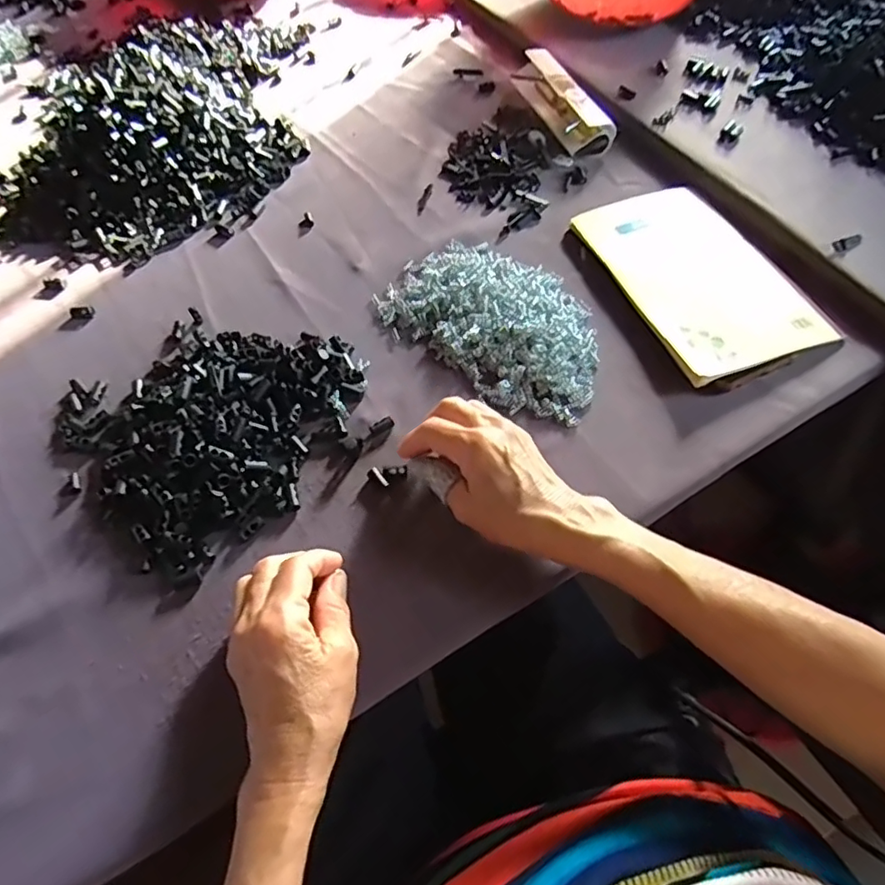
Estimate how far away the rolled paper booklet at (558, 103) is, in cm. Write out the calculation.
Opposite edges: (525, 54), (611, 146)
Real size ≈ 13.4 cm
Size in pixels = √((611 - 525)² + (146 - 54)²) = 126 px
Focal length ≈ 590 px
Distance = focal length · real size / size in pixels = 590 · 13.4 / 126 = 62.7 cm
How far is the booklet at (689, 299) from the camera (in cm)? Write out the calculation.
Opposite edges: (572, 218), (842, 339)
Real size ≈ 25.5 cm
Size in pixels = √((842 - 572)² + (339 - 218)²) = 296 px
Distance = focal length · real size / size in pixels = 590 · 25.5 / 296 = 50.8 cm
